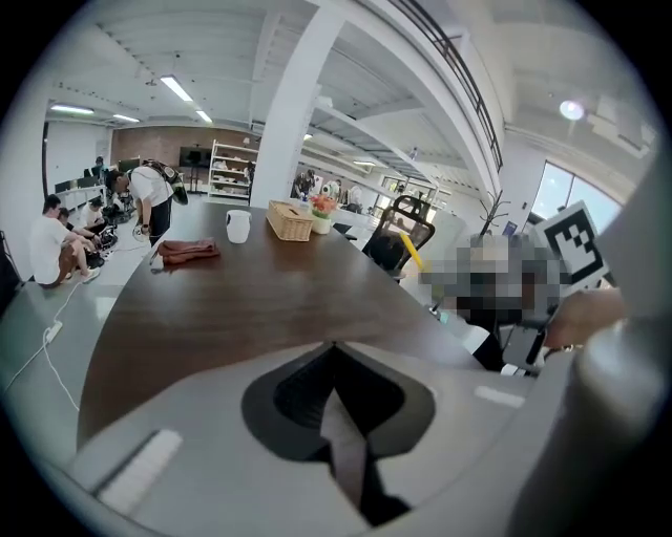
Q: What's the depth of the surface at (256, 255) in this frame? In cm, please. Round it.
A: 44 cm
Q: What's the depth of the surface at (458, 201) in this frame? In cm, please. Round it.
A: 390 cm
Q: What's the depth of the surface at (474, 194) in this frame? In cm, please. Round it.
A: 343 cm
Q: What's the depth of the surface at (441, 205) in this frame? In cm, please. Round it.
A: 439 cm
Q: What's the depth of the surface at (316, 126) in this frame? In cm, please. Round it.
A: 127 cm
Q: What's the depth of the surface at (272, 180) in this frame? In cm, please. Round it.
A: 93 cm
